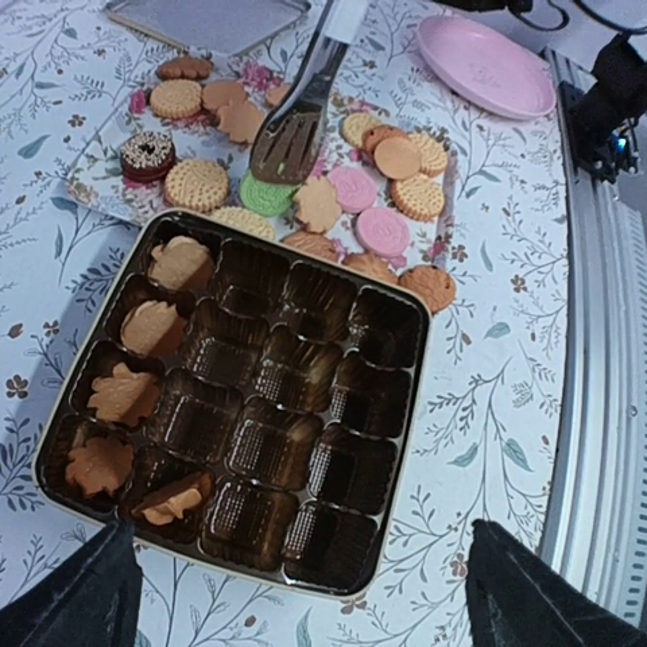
[request] How far vertically does the slotted spatula seen at (286, 146) sit from the gripper's forward line, in the gripper's own frame?
[reply] Up 6.5 cm
[request] Distance the end effector must still advance to come level with the slotted spatula seen at (286, 146)?
[reply] 23.9 cm
[request] which way to nudge the arm for the slotted spatula seen at (286, 146), left or right
[reply] Left
